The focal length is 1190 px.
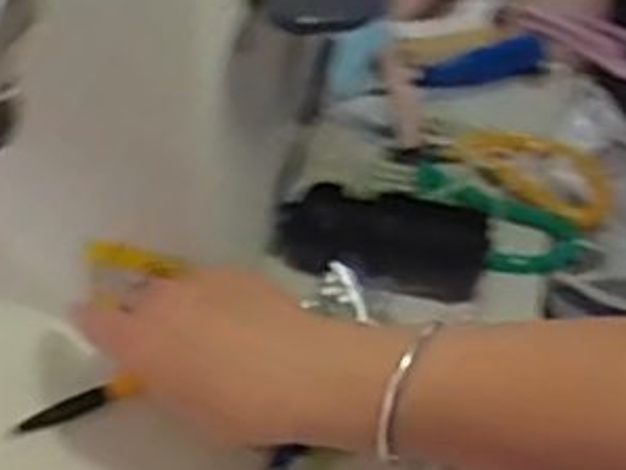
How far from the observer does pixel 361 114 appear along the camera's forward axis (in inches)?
28.49

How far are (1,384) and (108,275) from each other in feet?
0.232

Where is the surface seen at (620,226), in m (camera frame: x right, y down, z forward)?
(0.179, -0.005, 0.682)

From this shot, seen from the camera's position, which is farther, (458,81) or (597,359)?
(458,81)

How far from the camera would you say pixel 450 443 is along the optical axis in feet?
1.560

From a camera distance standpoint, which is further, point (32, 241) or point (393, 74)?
point (393, 74)

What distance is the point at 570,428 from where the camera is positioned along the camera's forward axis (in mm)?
464

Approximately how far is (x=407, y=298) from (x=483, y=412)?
0.156 meters

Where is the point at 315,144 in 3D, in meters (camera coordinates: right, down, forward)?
(0.001, -0.054, 0.712)

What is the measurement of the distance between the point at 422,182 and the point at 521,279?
0.313 feet

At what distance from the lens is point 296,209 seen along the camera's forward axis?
65.0 cm

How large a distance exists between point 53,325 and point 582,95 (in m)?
0.371

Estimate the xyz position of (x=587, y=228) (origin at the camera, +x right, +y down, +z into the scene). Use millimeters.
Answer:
(153, -4, 655)

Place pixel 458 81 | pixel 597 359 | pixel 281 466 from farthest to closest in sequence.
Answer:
pixel 458 81
pixel 281 466
pixel 597 359

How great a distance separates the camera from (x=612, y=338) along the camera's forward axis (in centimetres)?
47.2

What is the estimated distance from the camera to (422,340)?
0.489 m

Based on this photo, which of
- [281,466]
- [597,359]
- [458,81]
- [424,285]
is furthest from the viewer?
[458,81]

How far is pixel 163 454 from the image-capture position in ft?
1.804

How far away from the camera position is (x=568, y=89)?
2.530 ft

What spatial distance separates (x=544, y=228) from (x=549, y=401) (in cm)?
20.6

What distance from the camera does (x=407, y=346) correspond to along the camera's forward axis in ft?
1.602

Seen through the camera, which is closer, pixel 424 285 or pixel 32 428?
pixel 32 428

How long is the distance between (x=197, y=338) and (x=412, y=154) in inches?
9.85
